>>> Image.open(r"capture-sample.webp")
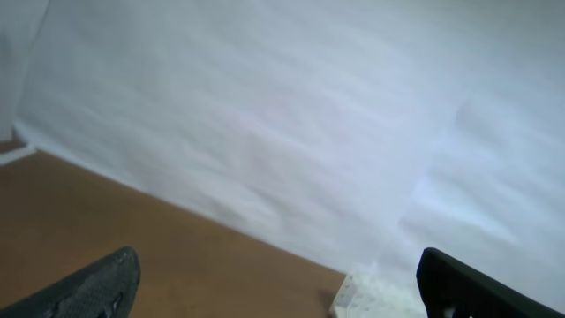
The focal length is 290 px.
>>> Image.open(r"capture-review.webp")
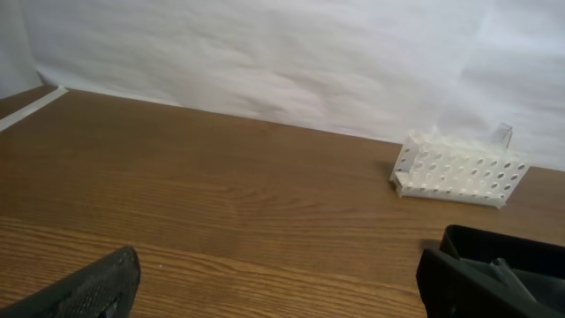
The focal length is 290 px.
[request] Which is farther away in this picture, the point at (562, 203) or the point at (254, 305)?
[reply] The point at (562, 203)
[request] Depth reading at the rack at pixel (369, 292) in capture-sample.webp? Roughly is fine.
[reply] 46 cm
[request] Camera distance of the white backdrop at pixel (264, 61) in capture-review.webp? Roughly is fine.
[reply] 58 cm
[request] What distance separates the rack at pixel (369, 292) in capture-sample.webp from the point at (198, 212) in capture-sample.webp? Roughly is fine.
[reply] 40 cm
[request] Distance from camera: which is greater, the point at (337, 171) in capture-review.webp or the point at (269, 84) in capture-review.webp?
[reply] The point at (269, 84) in capture-review.webp
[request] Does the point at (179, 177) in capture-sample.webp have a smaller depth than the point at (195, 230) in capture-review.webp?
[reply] Nope
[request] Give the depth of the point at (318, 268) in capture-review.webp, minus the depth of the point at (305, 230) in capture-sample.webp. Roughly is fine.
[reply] -35 cm
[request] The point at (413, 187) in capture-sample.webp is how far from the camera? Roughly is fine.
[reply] 64 cm
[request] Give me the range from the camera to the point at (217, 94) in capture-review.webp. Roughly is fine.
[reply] 62 cm
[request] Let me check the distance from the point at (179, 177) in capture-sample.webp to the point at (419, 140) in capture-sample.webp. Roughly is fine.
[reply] 53 cm
